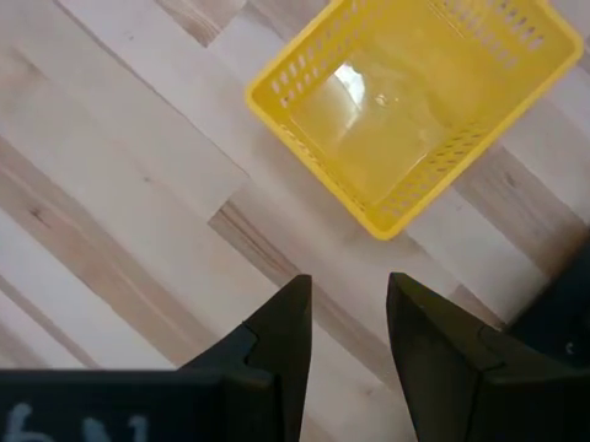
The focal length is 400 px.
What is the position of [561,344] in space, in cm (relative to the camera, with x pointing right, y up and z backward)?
(16.6, -7.7, -24.1)

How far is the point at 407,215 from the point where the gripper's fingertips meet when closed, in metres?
0.12

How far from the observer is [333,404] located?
0.911 ft

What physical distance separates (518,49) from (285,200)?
171mm

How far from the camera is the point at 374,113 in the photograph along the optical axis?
0.27 meters

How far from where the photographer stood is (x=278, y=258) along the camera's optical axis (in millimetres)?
277

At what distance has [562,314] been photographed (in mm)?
243

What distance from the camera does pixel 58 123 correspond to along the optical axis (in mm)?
284

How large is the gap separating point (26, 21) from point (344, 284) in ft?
0.93

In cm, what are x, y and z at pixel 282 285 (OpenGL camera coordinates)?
(-0.8, -4.4, -27.8)

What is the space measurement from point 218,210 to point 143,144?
0.07 m

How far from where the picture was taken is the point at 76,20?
0.28 metres

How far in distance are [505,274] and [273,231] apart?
0.532 ft

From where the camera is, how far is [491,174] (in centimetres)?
26.8

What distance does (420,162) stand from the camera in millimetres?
269

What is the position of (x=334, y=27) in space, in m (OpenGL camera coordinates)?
(0.023, 0.111, -0.231)

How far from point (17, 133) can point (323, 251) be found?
0.23 m

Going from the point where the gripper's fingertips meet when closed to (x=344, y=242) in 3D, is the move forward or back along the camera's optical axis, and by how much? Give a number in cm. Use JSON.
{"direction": "forward", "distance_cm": 16.6}

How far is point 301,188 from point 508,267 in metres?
0.15

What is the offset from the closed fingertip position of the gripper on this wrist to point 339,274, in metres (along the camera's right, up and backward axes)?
(0.016, -0.017, -0.167)

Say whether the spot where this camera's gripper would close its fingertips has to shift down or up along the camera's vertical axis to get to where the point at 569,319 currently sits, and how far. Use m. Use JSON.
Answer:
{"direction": "down", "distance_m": 0.042}

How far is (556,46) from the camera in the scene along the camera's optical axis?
8.46 inches
